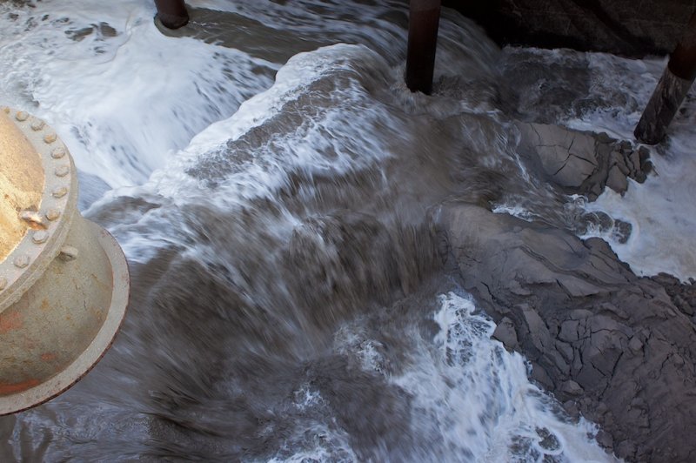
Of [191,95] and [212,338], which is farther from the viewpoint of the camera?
[191,95]

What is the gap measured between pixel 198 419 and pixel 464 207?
2.26 meters

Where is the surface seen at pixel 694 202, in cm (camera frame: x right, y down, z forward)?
(284, -24, 460)

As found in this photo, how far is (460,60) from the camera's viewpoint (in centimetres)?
563

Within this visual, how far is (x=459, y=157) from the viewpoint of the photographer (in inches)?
181

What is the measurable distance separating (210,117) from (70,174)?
2765 millimetres

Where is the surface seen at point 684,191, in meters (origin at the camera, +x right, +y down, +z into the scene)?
(2.80, -0.33, 4.67)

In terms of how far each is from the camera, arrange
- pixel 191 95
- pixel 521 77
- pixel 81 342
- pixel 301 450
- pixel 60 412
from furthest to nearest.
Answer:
pixel 521 77
pixel 191 95
pixel 301 450
pixel 60 412
pixel 81 342

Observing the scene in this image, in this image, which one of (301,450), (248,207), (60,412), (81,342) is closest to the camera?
(81,342)

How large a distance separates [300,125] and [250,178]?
2.26ft

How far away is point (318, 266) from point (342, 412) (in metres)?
0.93

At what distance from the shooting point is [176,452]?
273 centimetres

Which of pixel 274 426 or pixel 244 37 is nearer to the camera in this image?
pixel 274 426

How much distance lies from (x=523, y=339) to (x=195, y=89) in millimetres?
3118

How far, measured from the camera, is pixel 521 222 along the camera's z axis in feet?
13.1

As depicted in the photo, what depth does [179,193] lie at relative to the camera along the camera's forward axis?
147 inches

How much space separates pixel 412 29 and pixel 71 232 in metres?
3.60

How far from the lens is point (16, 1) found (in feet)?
17.3

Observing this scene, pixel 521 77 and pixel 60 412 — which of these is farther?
pixel 521 77

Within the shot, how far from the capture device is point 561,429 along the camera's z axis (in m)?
3.35

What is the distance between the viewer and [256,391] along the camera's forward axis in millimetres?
3326

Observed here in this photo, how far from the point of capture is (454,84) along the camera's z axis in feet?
17.4

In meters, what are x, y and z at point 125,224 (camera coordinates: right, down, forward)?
(-1.40, -0.05, 3.52)
